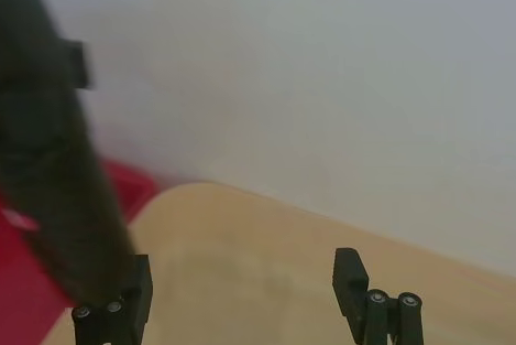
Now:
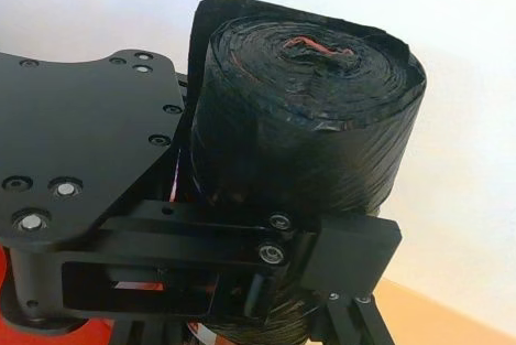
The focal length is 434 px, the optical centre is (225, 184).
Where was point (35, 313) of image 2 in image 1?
on the gripper
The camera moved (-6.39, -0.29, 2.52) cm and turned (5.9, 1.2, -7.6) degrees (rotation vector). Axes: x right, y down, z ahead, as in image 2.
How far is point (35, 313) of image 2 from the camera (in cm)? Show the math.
In image 1: it moves with the camera, so can't triangulate
Depth by eye ≈ 9.4 cm
